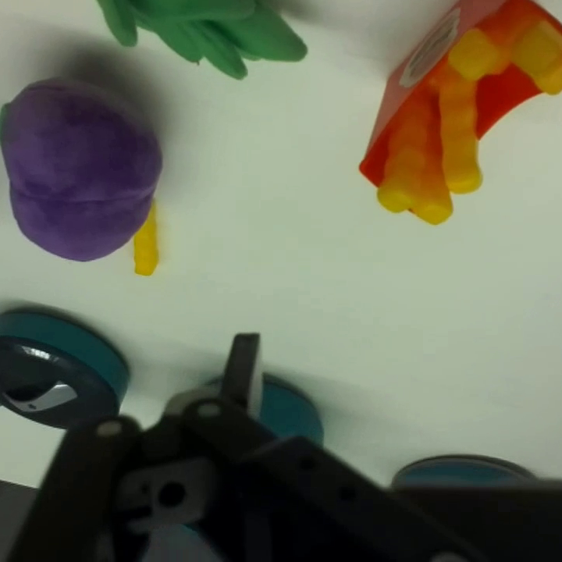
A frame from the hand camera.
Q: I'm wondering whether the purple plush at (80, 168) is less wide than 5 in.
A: yes
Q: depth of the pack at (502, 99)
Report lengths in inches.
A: 7.5 in
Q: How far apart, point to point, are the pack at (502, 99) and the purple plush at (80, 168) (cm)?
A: 16.4 cm
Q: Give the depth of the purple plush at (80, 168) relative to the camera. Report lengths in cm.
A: 23.6 cm
